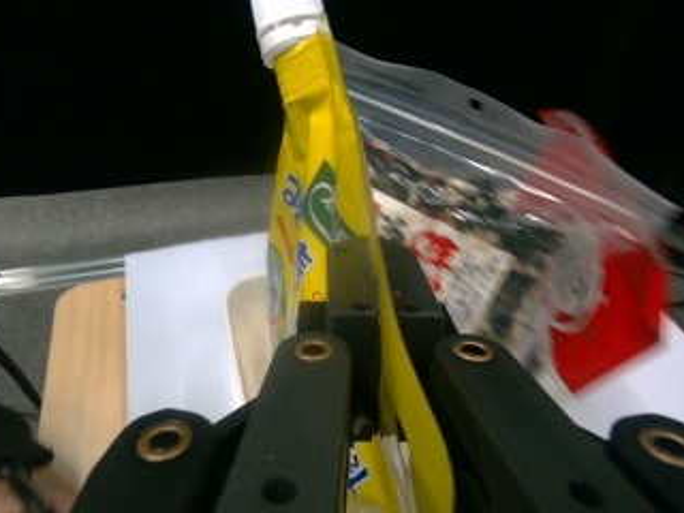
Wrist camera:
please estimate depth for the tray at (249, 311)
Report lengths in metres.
0.355 m
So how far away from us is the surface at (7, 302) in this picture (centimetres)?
118.9 cm
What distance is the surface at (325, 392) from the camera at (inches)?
2.5 in
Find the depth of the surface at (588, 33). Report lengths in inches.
51.4 in
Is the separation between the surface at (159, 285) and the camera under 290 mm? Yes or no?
No
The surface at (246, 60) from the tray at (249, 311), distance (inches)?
37.3 in
